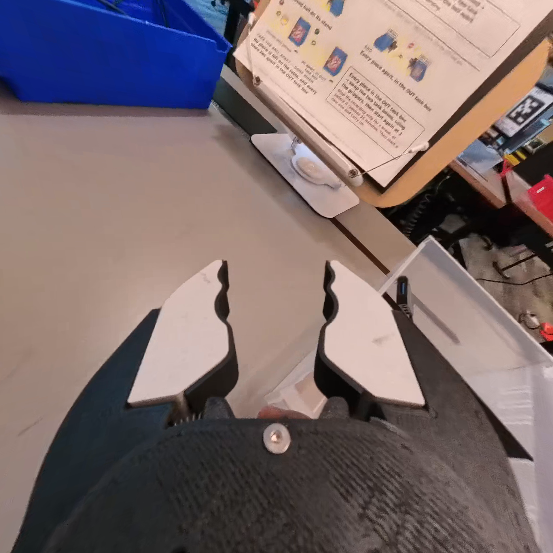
greater camera distance (the surface at (x=475, y=43), the surface at (x=6, y=349))	The surface at (x=475, y=43)
d(the surface at (x=6, y=349), the surface at (x=26, y=371))	2.1 centimetres
true distance the surface at (x=12, y=512) to the surface at (x=458, y=240)	236.2 centimetres
3D dist the surface at (x=448, y=115) to the surface at (x=0, y=187)	47.8 centimetres
the surface at (x=12, y=512) camera range	12.7 centimetres
the surface at (x=458, y=240) range from camera	183.3 centimetres
the surface at (x=0, y=187) depth estimate	21.0 centimetres
more distant of the surface at (x=26, y=371) / the surface at (x=448, y=115)	The surface at (x=448, y=115)
